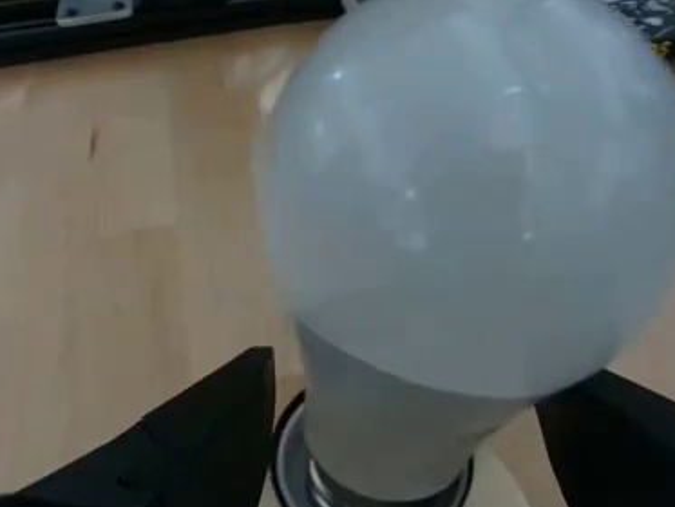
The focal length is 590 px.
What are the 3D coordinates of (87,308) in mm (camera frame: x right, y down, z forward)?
(-106, 24, 250)

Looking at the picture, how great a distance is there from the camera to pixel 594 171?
5.9 centimetres

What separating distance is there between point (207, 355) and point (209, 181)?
0.362 ft

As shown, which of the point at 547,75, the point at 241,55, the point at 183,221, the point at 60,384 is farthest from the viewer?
the point at 241,55

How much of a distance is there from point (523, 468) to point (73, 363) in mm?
173

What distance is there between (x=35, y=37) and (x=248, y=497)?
40.1cm

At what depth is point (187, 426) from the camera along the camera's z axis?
0.237 feet

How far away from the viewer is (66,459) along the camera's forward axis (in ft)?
0.665

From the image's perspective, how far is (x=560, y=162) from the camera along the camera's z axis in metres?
0.059

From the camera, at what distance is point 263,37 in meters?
0.423

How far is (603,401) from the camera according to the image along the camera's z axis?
8.0 centimetres

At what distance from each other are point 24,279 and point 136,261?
0.162ft

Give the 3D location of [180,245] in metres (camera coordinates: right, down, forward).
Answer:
(-0.073, -0.004, 0.275)

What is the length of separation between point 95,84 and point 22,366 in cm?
22.2

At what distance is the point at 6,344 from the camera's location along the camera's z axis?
23.9cm

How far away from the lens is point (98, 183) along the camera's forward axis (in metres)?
0.311

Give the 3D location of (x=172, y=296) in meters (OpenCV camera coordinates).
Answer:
(-0.071, 0.018, 0.254)

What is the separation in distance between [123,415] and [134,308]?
0.051 m

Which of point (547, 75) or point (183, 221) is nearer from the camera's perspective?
point (547, 75)

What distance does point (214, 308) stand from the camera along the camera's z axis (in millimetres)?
248

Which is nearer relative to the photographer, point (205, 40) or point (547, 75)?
point (547, 75)

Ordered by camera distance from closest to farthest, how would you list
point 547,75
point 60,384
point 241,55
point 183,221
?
point 547,75, point 60,384, point 183,221, point 241,55

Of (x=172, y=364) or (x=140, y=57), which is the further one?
(x=140, y=57)
